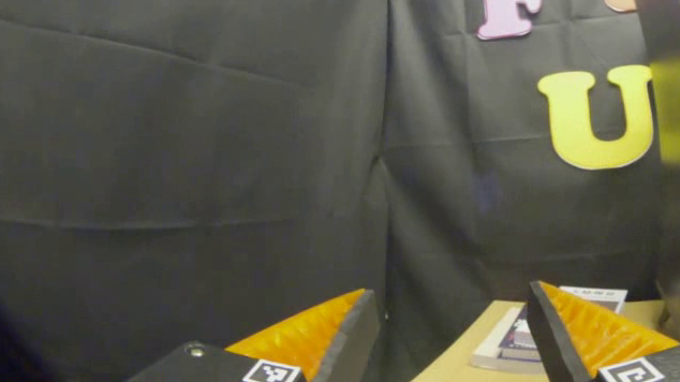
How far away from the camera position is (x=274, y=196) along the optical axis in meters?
0.85

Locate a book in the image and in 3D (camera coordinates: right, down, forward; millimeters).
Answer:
(513, 342), at (306, 366, 565)

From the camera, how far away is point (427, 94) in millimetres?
1063

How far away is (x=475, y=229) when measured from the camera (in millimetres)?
1014

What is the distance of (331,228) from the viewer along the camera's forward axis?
0.97 m

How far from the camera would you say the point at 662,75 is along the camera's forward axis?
420 millimetres

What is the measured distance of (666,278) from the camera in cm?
46.9

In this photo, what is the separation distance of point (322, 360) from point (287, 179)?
788mm

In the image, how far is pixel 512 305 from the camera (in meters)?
0.93

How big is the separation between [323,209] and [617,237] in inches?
33.31

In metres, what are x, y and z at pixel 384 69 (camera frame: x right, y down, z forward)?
(0.147, -0.497, 1.159)

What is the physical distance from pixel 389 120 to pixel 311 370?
3.626 ft

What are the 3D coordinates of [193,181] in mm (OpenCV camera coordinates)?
(-325, -7, 706)

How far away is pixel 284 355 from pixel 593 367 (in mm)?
98

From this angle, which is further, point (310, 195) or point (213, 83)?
point (310, 195)

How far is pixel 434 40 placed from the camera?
41.88 inches

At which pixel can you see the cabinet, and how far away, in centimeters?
[678,166], 40.3 centimeters

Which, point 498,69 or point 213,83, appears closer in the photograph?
point 213,83
